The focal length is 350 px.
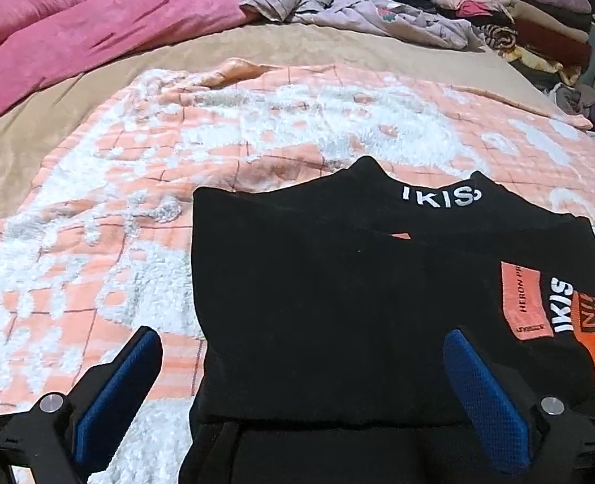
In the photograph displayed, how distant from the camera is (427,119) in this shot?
0.44 m

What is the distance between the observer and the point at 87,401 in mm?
66

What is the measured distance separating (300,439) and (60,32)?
2.710 ft

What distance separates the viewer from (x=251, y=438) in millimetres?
157

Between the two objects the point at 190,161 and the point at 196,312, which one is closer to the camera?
the point at 196,312

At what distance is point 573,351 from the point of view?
18.5cm

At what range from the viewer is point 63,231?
0.24m

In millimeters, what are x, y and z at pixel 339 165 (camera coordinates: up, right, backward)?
(74, 40, -331)

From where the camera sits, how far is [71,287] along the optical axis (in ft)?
0.71

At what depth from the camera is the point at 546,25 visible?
112.4cm

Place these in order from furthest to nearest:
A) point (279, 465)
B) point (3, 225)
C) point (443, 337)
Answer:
point (3, 225) → point (443, 337) → point (279, 465)

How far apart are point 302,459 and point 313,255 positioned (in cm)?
12.6

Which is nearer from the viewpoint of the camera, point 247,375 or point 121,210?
point 247,375

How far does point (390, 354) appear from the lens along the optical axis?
18.3 centimetres

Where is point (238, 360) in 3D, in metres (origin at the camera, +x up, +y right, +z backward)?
(-0.063, -0.031, -0.175)

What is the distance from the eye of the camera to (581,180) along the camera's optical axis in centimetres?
40.0

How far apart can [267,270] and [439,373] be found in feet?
0.40

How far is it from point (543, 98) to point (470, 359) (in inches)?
35.69

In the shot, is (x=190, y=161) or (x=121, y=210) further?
(x=190, y=161)

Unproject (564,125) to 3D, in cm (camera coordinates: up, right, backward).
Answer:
(24.5, 56.6, -54.9)

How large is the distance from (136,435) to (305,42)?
749 mm

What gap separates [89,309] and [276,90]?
37.5 centimetres

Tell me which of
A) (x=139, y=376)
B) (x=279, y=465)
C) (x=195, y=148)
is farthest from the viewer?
(x=195, y=148)
